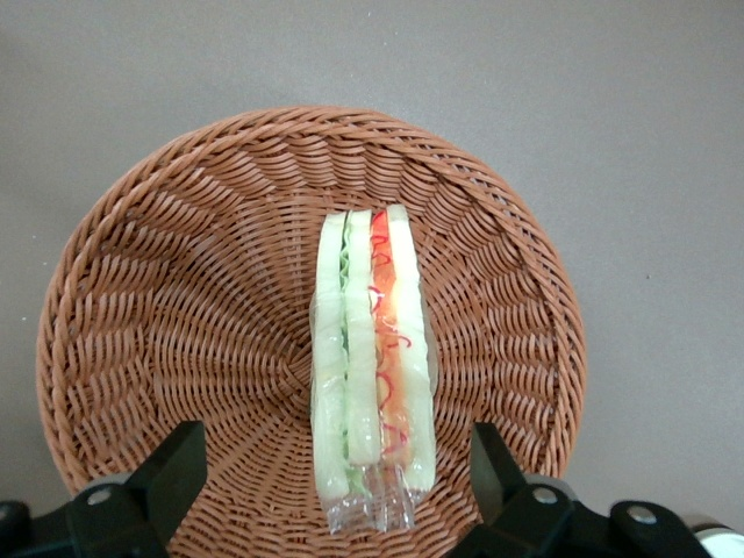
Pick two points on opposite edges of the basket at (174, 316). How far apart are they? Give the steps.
Physical span ≈ 28.5 cm
Edge pixels: (40, 332), (581, 332)
Span in the image = 581 - 40 = 541 px
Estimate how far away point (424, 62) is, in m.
0.27
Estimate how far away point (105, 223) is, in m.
0.22
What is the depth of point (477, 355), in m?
0.28
